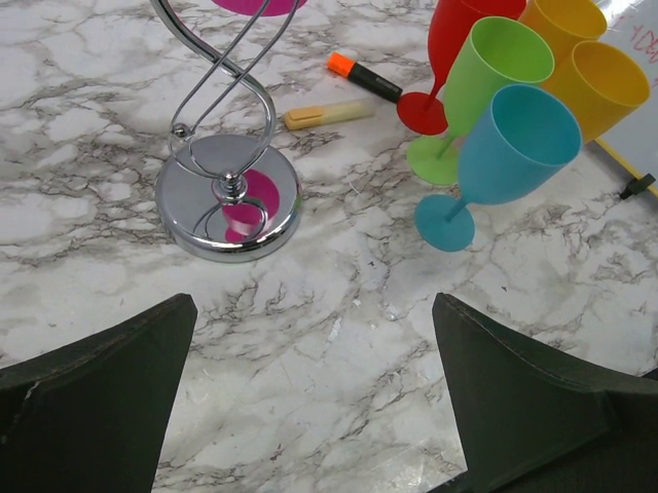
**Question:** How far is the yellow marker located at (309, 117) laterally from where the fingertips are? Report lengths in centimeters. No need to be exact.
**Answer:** Maybe 2 centimeters to the left.

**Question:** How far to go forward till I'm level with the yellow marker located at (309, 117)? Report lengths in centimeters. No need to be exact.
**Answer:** 35 centimeters or so.

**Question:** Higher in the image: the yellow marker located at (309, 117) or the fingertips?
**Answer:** The yellow marker located at (309, 117) is higher in the image.

